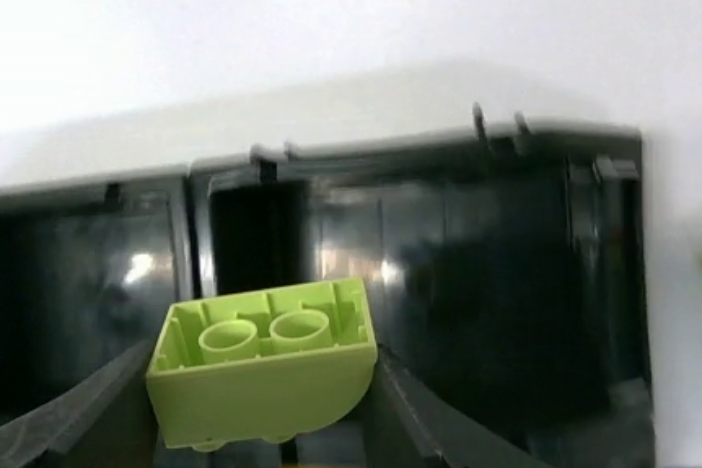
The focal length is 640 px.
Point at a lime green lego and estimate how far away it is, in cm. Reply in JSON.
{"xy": [272, 362], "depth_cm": 12.9}
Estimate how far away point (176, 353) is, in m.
0.146
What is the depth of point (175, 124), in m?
0.355
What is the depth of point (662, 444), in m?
0.291
